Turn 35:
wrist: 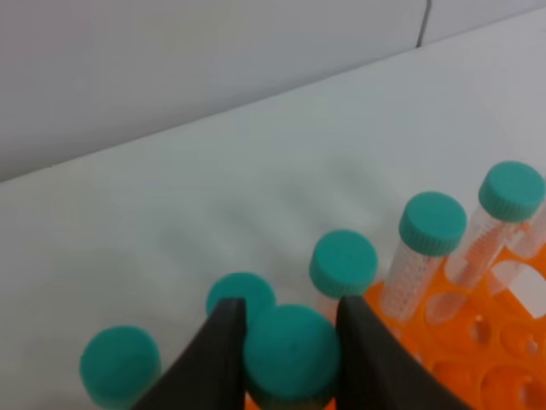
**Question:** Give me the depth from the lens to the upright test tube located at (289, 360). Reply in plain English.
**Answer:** The estimated depth of the upright test tube located at (289, 360) from the camera is 103 mm.

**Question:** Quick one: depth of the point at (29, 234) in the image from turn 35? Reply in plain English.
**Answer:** The point at (29, 234) in the image from turn 35 has a depth from the camera of 298 mm.

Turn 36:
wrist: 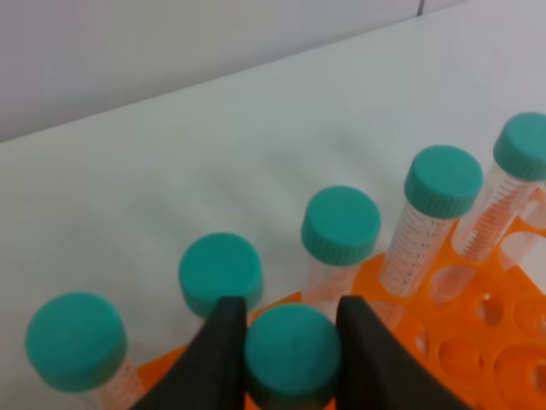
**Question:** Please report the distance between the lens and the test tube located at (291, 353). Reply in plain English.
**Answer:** The test tube located at (291, 353) has a depth from the camera of 103 mm.

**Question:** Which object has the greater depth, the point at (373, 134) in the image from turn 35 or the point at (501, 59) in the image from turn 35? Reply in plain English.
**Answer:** Out of the point at (373, 134) in the image from turn 35 and the point at (501, 59) in the image from turn 35, the one further from the camera is the point at (501, 59) in the image from turn 35.

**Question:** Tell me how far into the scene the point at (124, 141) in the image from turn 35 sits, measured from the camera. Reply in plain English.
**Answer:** Relative to the camera, the point at (124, 141) in the image from turn 35 sits at a depth of 353 mm.

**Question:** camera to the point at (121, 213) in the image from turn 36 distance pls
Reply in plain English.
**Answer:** Along the camera's viewing axis, the point at (121, 213) in the image from turn 36 is 278 mm out.

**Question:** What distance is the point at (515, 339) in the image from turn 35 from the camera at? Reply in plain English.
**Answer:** The point at (515, 339) in the image from turn 35 sits 224 mm from the camera.

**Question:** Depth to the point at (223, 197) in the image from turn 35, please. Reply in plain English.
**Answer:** Relative to the camera, the point at (223, 197) in the image from turn 35 sits at a depth of 321 mm.

